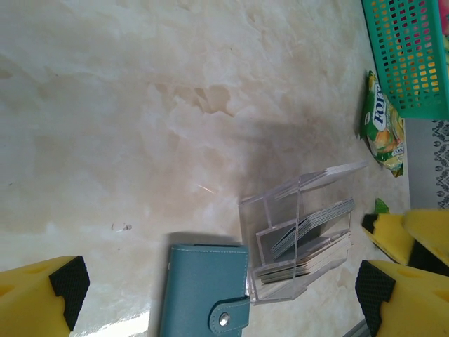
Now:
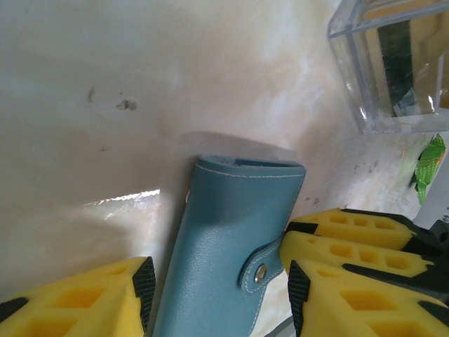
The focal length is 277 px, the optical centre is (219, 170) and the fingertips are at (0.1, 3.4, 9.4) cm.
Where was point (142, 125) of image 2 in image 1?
[135, 235]
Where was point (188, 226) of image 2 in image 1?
[168, 283]
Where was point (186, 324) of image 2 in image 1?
out of view
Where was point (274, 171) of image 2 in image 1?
[221, 249]
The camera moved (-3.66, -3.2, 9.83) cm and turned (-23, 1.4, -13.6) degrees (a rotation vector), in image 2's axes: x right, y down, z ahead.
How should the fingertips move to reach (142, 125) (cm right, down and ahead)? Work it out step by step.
Match in image 1: (135, 235)
Lens distortion: small
With the camera's turn undone = (135, 235) rotated by (23, -1.4, 13.6) degrees = (128, 101)
Parallax in y = 101 - 125 = -24 px
Pixels from centre = 101 - 170 = -69 px
Depth = (focal length · move down - pixels from centre · move ahead) / parallax = (277 · (-3.2) - (-69) · 9.83) / (-24) = (-886.4 - (-678.27)) / (-24) = -208.13 / (-24) = 8.7 cm
Right of the camera = (x - centre x) · depth / focal length = (142 - 219) · 8.7 / 277 = -2.4 cm
Down from the camera = (y - centre y) · depth / focal length = (125 - 170) · 8.7 / 277 = -1.4 cm
From the fingertips = (right, down, depth) - fingertips = (-2.4, -1.4, 8.7) - (0.1, 3.4, 9.4) = (-2.5, -4.8, -0.7) cm
Between the fingers? no
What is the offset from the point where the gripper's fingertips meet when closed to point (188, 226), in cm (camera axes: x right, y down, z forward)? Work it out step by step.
Match in image 1: (168, 283)
Lens distortion: small
With the camera's turn undone = (168, 283) rotated by (23, -1.4, 13.6) degrees = (154, 153)
Parallax in y = 153 - 226 = -73 px
Pixels from centre = 153 - 170 = -17 px
Depth = (focal length · move down - pixels from centre · move ahead) / parallax = (277 · (-3.2) - (-17) · 9.83) / (-73) = (-886.4 - (-167.11)) / (-73) = -719.29 / (-73) = 9.9 cm
Right of the camera = (x - centre x) · depth / focal length = (188 - 219) · 9.9 / 277 = -1.1 cm
Down from the camera = (y - centre y) · depth / focal length = (226 - 170) · 9.9 / 277 = 2.0 cm
From the fingertips = (right, down, depth) - fingertips = (-1.1, 2.0, 9.9) - (0.1, 3.4, 9.4) = (-1.2, -1.4, 0.5) cm
Between the fingers? maybe
